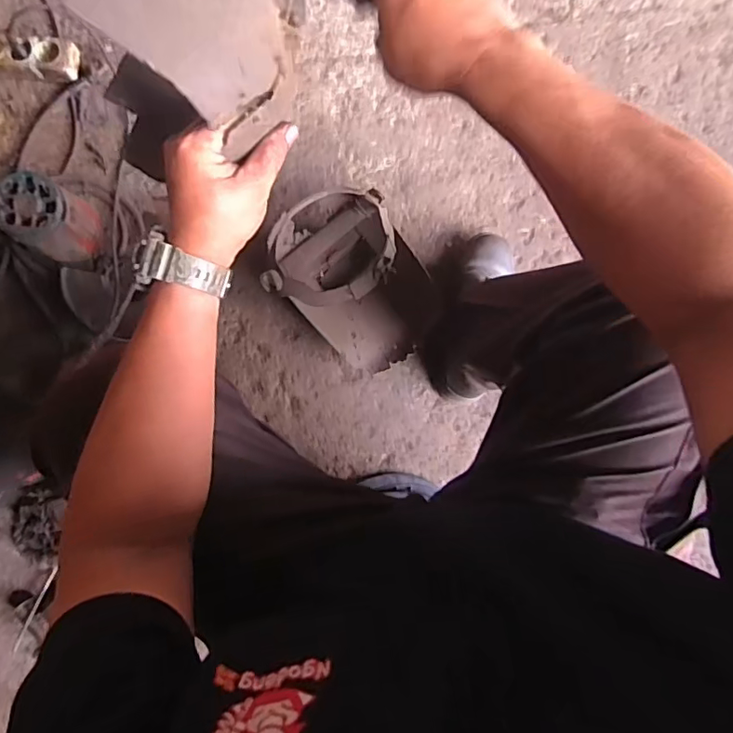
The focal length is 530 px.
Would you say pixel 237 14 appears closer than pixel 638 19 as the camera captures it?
Yes

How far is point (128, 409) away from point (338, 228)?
57.5 centimetres

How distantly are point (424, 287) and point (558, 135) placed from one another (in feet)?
1.698

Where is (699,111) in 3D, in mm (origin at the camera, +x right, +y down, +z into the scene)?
(623, -479, 1008)

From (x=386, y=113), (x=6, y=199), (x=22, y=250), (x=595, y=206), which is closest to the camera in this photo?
(x=595, y=206)

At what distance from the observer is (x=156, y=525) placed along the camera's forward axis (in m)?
0.376

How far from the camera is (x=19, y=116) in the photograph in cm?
86.8

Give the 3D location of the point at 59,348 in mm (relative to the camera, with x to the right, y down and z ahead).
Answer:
(-508, -30, 864)

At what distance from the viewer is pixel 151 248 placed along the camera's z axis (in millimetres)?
392

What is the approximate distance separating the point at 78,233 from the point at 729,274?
821 mm

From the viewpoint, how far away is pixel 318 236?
0.873 meters

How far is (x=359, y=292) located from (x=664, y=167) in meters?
0.481

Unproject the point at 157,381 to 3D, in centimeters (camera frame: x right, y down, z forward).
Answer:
(-15.3, 1.1, 38.4)

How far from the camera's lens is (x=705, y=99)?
100.3 cm

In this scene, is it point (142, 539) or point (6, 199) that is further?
point (6, 199)

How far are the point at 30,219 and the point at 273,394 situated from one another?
436 millimetres

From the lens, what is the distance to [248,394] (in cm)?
89.4

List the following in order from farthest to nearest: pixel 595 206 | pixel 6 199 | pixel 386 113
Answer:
pixel 386 113
pixel 6 199
pixel 595 206

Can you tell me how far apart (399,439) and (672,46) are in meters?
0.884

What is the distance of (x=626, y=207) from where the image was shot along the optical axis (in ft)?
1.066

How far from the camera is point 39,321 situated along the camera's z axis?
857 mm

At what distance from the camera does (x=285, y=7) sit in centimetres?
39.1

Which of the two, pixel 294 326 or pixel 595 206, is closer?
pixel 595 206
